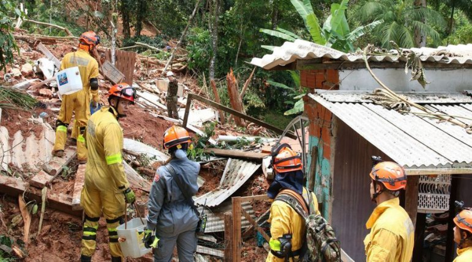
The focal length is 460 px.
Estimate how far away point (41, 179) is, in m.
6.830
